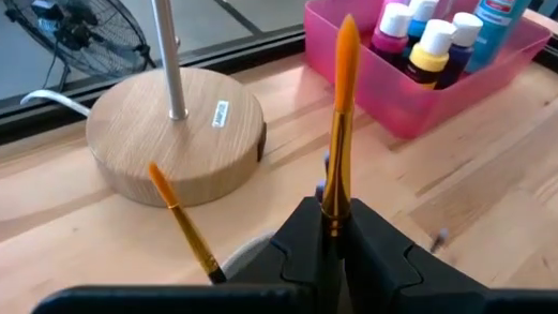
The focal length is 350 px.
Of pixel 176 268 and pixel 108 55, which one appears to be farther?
pixel 108 55

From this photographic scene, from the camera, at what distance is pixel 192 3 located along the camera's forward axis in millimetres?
2471

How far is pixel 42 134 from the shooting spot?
1.001 ft

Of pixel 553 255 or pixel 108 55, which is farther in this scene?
pixel 108 55

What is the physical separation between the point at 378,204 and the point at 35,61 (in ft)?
6.79

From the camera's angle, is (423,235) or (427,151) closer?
(423,235)

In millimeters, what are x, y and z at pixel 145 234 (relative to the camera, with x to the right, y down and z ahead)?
(-94, 55, 249)

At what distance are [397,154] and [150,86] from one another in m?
0.23

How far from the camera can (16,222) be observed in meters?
0.25

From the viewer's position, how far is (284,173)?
30.0 centimetres

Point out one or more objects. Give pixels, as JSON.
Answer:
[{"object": "thin paintbrush", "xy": [340, 123]}]

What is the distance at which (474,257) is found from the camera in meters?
0.26

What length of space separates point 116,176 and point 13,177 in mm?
90

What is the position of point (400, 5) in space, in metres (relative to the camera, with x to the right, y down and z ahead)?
(0.114, -0.143, 0.321)

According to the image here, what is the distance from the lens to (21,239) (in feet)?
0.79

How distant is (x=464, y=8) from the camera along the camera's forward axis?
1.514 feet

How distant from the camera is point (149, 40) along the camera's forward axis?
1.98 m

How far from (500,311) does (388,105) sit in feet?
1.06
